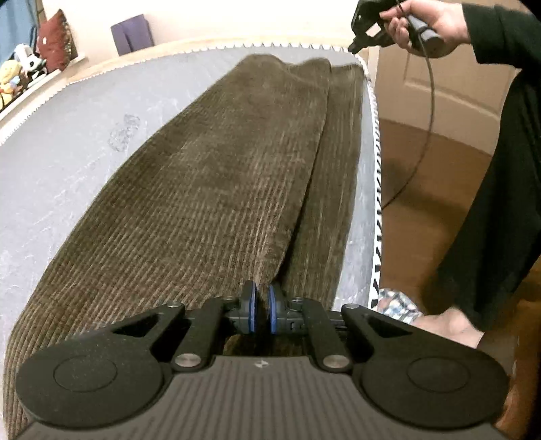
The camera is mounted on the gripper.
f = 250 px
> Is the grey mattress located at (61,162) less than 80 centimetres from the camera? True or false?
True.
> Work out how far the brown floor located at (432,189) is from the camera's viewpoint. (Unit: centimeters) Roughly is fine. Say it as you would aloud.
Eighty-five centimetres.
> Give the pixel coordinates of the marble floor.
No marble floor visible.
